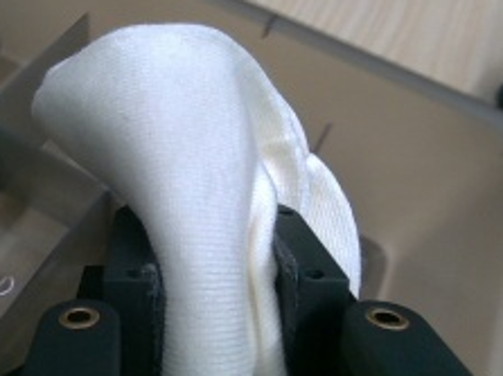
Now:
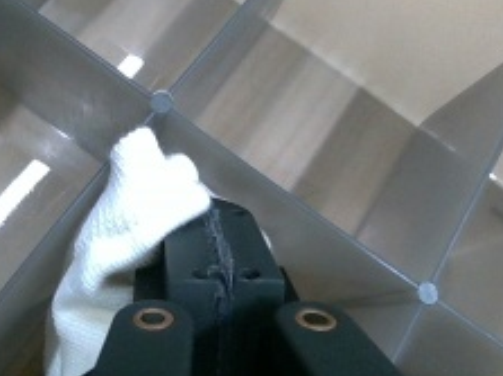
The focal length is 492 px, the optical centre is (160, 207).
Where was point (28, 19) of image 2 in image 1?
[35, 153]
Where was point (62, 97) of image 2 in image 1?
[55, 196]
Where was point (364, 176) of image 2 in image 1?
hidden
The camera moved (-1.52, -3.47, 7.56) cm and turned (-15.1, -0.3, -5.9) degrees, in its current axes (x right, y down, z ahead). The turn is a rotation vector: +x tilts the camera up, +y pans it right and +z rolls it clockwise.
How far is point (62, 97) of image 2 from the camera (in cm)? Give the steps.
In image 1: (55, 196)
Lens distortion: small
Without the rotation = (55, 196) rotated by (15.1, 0.3, 5.9) degrees = (62, 51)
Shift in y = 51 - 97 = -46 px
Pixels from centre = 51 - 207 = -156 px
Depth = (focal length · move down - pixels from centre · move ahead) / shift = (492 · (-3.47) - (-156) · 7.56) / (-46) = (-1707.24 - (-1179.36)) / (-46) = -527.88 / (-46) = 11.5 cm
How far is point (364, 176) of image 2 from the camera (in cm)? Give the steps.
In image 1: hidden, so can't triangulate
Depth by eye ≈ 14.7 cm
